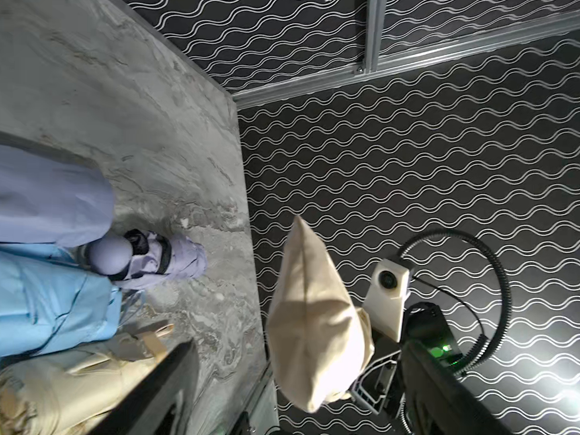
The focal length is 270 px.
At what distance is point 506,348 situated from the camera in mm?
641

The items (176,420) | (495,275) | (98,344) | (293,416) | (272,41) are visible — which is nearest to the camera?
(176,420)

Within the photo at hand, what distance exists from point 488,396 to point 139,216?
854 millimetres

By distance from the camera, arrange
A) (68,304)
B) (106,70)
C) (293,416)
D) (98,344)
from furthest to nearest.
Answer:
(293,416) → (106,70) → (98,344) → (68,304)

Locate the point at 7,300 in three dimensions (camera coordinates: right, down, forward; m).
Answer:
(-0.207, 0.057, 0.208)

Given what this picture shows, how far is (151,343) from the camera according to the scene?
0.35m

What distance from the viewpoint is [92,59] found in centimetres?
34.5

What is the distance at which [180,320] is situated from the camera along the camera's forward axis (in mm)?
459

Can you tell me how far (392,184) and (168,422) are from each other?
727mm

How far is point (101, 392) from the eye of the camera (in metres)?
0.27

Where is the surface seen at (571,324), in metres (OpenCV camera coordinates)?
(0.656, 0.232, 0.602)

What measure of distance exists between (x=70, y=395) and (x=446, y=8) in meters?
0.82

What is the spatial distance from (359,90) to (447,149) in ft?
0.94

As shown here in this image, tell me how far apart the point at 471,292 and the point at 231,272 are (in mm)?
600

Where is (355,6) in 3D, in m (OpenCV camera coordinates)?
(0.134, -0.402, 0.523)

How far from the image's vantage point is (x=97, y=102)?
34.7 cm

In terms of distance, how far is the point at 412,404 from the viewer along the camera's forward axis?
0.298 ft

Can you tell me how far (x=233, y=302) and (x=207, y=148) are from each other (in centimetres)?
33.6

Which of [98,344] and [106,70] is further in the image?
[106,70]

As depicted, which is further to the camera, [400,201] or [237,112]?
[237,112]

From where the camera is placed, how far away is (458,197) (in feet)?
2.21

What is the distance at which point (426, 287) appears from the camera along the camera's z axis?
2.271ft
